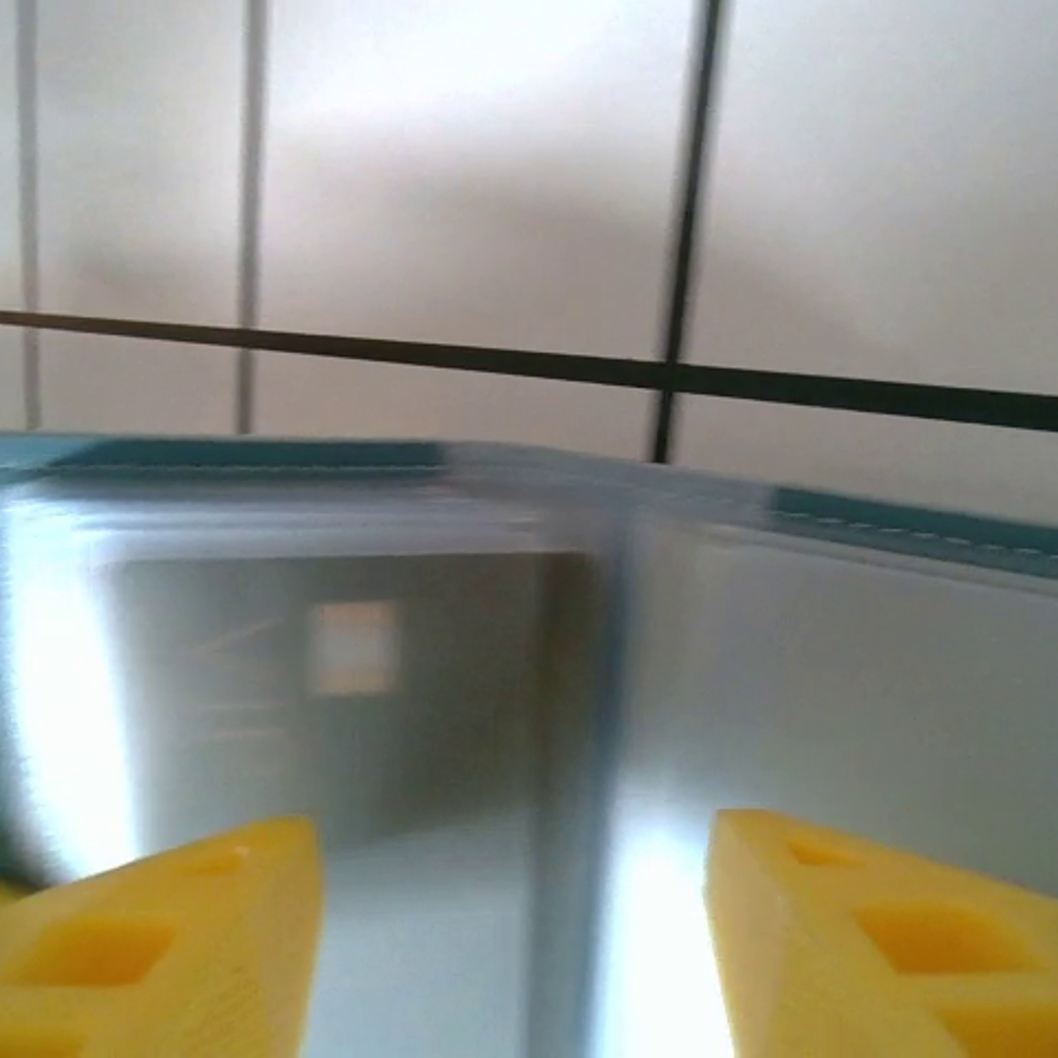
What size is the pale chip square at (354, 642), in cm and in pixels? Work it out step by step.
Real span ≈ 1.1 cm
Edge pixels: (354, 602), (354, 695)
Span in pixels = 695 - 602 = 93 px
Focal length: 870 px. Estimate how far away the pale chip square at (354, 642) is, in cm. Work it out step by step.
Distance from the camera = focal length · real span / span in pixels = 870 · 1.1 / 93 = 10.3 cm
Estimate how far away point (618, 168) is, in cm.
12.7
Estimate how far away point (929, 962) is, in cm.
7.2
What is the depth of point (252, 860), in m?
0.078
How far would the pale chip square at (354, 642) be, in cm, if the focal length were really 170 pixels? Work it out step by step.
Distance from the camera = focal length · real span / span in pixels = 170 · 1.1 / 93 = 2.0 cm
